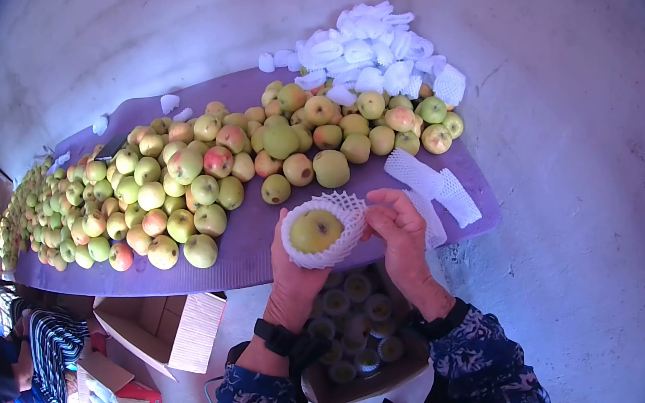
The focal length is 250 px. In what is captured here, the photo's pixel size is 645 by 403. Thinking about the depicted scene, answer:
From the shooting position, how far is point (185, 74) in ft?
2.639

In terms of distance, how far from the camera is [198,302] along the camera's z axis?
59.6 cm

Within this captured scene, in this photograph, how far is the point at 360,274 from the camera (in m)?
0.717

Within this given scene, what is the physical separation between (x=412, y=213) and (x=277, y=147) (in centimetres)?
29.8

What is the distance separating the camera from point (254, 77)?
0.806 meters

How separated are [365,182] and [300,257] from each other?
27.5 cm

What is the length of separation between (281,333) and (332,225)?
150 mm

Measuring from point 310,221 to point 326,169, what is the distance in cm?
19.9

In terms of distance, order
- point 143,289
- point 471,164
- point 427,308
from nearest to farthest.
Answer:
point 427,308
point 143,289
point 471,164

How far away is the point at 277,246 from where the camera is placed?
314 mm

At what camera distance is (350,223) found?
289mm

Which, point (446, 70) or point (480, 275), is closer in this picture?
point (446, 70)

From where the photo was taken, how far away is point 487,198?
1.537 feet

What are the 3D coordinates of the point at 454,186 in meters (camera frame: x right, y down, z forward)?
(0.262, -0.028, 0.451)

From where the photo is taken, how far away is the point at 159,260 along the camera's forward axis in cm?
40.1

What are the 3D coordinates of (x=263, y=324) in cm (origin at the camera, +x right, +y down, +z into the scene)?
(-7.6, 15.6, 28.7)

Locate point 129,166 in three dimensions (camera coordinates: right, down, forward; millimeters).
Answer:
(-461, -80, 469)

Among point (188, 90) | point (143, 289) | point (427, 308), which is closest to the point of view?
point (427, 308)

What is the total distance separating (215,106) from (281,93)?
0.223m

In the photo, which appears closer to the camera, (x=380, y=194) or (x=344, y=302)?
(x=380, y=194)

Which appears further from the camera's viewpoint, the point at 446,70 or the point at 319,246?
the point at 446,70

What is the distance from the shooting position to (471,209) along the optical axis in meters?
0.433

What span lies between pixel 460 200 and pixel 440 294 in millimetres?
247
